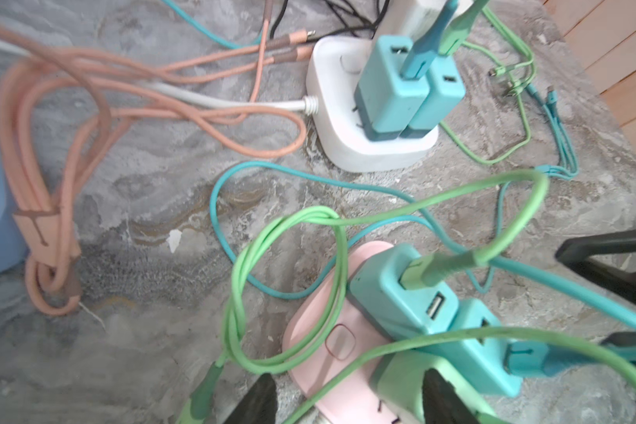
From the point of view of a person staring straight into this camera, is the teal plug at pixel (423, 53) toward their right or left? Return JSON.
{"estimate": "left"}
Which way should the camera pan to bring the teal plug at pixel (423, 53) to the centre of the view, left or right? Return JSON.
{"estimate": "right"}
